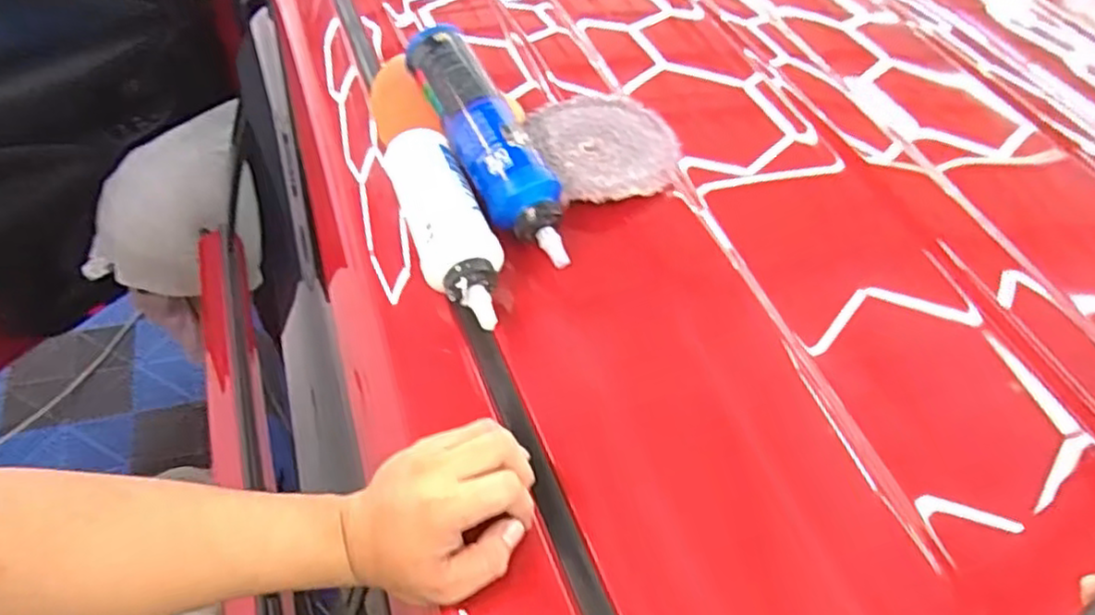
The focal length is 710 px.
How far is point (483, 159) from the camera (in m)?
0.571
